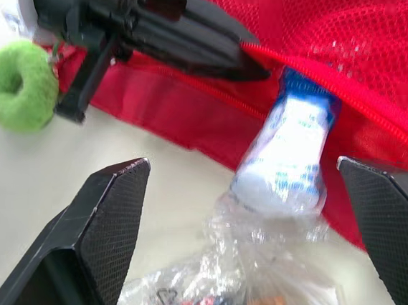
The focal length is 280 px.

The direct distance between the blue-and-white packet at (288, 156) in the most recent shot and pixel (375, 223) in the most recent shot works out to 42 millimetres.
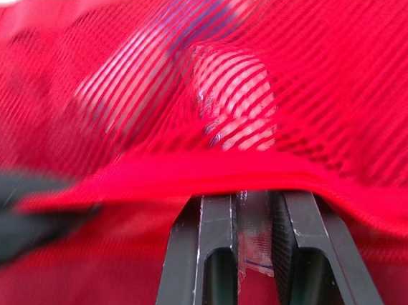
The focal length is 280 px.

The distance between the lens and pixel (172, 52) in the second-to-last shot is 133 millimetres.
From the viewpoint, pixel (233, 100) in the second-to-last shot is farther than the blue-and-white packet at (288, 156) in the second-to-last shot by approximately 46 millimetres.
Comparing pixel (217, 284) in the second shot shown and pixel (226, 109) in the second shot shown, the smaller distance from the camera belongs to pixel (217, 284) in the second shot shown.
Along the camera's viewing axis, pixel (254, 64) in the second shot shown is 109 millimetres out.
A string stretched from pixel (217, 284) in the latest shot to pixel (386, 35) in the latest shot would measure 108 millimetres.
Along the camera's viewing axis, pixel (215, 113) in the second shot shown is 100 millimetres out.
